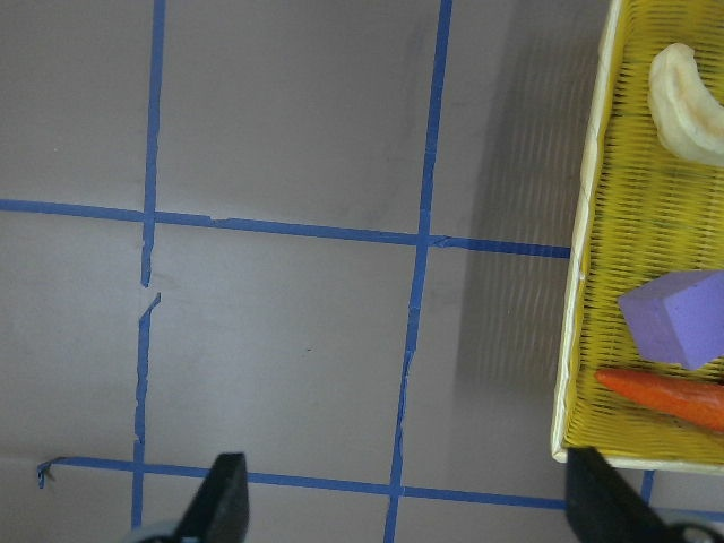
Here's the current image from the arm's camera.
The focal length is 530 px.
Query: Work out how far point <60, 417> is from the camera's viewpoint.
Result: 48.7cm
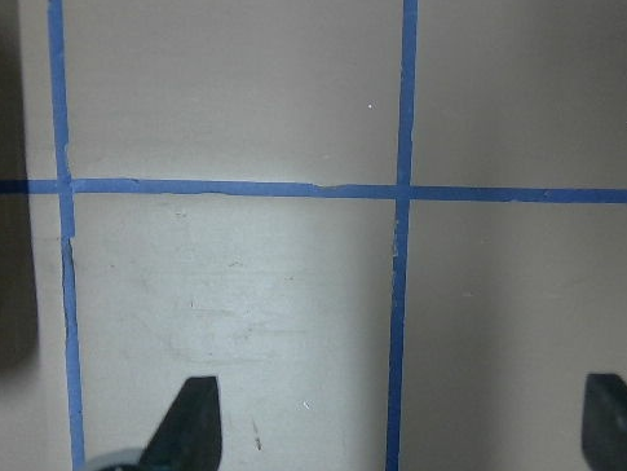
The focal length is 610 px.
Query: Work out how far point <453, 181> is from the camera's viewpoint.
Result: 41.7cm
